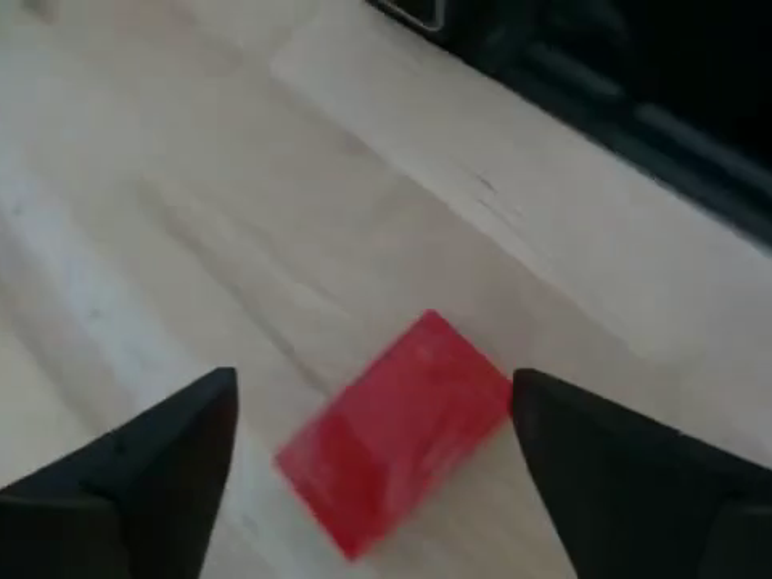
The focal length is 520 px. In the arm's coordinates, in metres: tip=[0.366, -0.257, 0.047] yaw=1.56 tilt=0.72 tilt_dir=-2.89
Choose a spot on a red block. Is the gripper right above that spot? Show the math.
Red block: pixel (399, 433)
Spot straight below the gripper: (389, 407)
Error right in the picture ~ 0.002 m
Error up in the picture ~ -0.007 m
Picture right, in the arm's axes = (cos(yaw), sin(yaw)) = (cos(1.56), sin(1.56)) = (0.011, 1.000)
Picture up, in the arm's axes = (-sin(yaw), cos(yaw)) = (-1.000, 0.011)
Move = error right * picture right + error up * picture up = 0.002 * (0.011, 1.000) + (-0.007) * (-1.000, 0.011) = (0.007, 0.002) m
Goal = tip + move = (0.366, -0.257) + (0.007, 0.002) = (0.373, -0.255) m
Distance to move = sqrt(0.007**2 + 0.002**2) = 0.007 m
Lined up (within 0.02 m)? 0.007 < 0.02, so yes
